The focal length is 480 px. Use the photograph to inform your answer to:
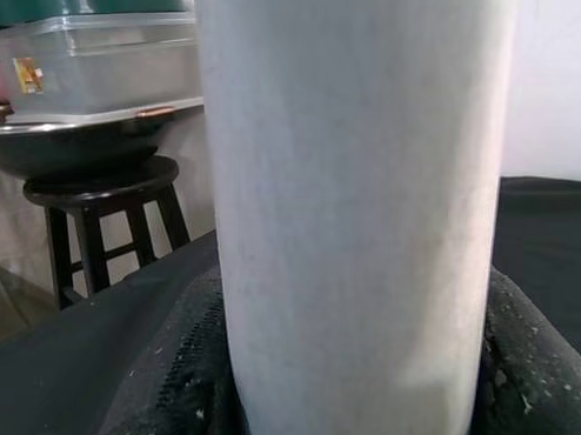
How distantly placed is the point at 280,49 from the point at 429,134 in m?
0.02

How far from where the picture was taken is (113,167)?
0.84m

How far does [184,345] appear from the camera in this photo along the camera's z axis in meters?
0.07

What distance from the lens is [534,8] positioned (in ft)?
1.77

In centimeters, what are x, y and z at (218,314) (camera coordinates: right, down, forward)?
(-1.1, 1.5, 7.2)

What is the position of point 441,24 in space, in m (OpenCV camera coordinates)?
(0.016, -0.021, 0.050)

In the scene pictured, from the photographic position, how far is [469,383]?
0.06m

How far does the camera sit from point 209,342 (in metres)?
0.07

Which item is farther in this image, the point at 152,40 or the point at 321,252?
the point at 152,40

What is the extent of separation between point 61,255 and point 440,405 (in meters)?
1.09

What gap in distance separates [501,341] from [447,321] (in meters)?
0.01

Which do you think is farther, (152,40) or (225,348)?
(152,40)

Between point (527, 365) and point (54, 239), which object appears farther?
point (54, 239)

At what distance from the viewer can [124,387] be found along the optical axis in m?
0.07

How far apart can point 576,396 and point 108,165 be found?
0.85m

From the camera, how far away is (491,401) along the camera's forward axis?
2.44 inches

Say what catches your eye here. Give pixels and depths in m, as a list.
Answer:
- lidded container [86, 64]: 0.735 m

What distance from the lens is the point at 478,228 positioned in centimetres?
5.6
